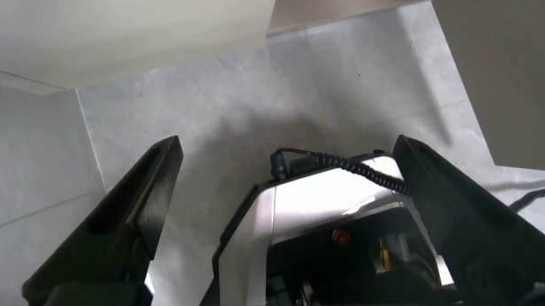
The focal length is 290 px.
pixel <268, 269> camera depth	49 cm
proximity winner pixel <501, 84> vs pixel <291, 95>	Pixel <501, 84>
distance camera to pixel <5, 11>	27 cm
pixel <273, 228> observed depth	48 cm
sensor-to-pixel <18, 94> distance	47 cm
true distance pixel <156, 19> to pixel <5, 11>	15 cm
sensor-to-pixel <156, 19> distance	36 cm
